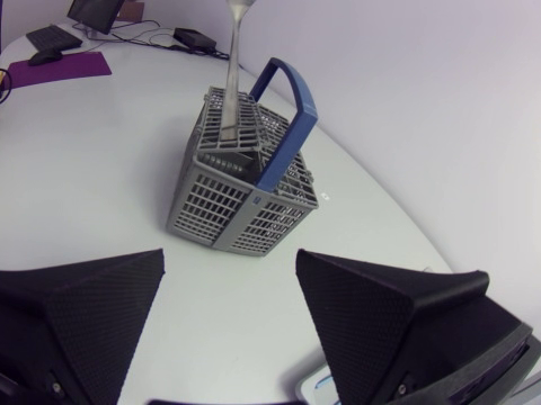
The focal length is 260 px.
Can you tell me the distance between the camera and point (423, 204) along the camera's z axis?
2.090ft

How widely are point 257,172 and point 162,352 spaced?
22.5 centimetres

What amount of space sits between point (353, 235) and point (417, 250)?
225 millimetres

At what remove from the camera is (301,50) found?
0.770 meters

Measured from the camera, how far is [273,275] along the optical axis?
0.349 m

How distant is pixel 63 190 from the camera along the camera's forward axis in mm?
280

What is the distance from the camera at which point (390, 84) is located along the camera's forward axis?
61.3cm

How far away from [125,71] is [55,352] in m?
0.793

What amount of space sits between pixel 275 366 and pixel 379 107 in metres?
0.682

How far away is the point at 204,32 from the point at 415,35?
104.0 centimetres

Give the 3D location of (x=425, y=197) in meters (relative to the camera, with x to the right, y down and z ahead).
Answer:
(0.439, -0.008, 0.628)

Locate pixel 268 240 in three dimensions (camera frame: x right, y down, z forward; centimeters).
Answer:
(-0.2, 4.7, 32.1)

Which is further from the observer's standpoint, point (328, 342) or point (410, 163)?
point (410, 163)

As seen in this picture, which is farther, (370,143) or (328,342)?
(370,143)

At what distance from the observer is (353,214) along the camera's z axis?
21.18 inches

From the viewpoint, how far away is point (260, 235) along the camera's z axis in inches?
12.18

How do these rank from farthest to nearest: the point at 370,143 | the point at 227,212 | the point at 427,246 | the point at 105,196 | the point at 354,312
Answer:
the point at 370,143 → the point at 427,246 → the point at 105,196 → the point at 227,212 → the point at 354,312

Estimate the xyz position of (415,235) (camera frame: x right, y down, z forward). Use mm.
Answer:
(388, 91, 601)

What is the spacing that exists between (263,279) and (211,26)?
1.247 metres

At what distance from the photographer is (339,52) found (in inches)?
26.83

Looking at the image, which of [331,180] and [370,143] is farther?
[370,143]

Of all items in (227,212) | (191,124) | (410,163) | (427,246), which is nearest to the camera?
(227,212)

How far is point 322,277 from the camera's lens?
8.9 centimetres
